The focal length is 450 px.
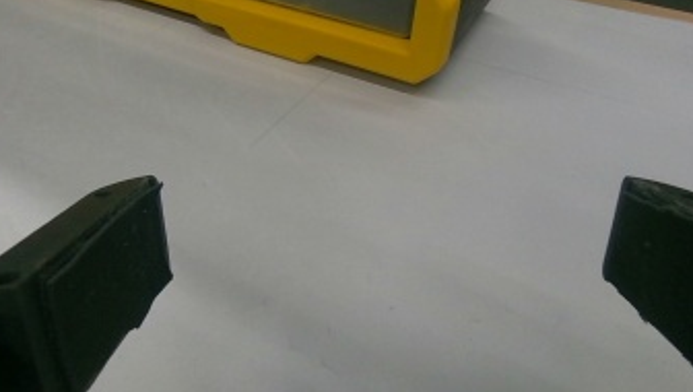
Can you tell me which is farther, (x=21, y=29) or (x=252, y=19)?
(x=21, y=29)

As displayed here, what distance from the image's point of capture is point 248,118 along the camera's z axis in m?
0.217

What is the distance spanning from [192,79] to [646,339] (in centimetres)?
23.0

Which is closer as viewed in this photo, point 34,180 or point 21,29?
point 34,180

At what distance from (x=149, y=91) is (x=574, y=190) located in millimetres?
209

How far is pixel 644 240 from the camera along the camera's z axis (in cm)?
8.2

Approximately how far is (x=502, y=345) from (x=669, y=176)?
0.420ft

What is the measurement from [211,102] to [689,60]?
0.984 ft

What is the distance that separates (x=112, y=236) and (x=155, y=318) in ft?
0.286

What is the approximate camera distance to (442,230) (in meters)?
0.172

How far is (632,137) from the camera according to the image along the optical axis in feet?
0.726

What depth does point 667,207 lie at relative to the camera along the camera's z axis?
0.078 meters

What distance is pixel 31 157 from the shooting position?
0.189 m

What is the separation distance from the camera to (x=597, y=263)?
0.539ft

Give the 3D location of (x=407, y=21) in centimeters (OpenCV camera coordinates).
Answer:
(3.0, -8.7, 22.0)

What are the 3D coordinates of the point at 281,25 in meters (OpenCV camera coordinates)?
(-0.036, -0.094, 0.243)

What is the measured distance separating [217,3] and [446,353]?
0.734 ft

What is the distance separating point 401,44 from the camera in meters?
0.225

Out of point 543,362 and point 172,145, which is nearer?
point 543,362

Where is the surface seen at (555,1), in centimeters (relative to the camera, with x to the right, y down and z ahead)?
(16.9, -15.7, 35.3)

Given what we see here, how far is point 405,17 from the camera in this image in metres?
0.220

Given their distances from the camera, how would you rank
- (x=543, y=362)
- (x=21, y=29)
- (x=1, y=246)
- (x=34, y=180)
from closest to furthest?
(x=543, y=362)
(x=1, y=246)
(x=34, y=180)
(x=21, y=29)

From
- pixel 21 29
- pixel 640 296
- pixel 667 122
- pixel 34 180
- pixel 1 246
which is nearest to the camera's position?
pixel 640 296
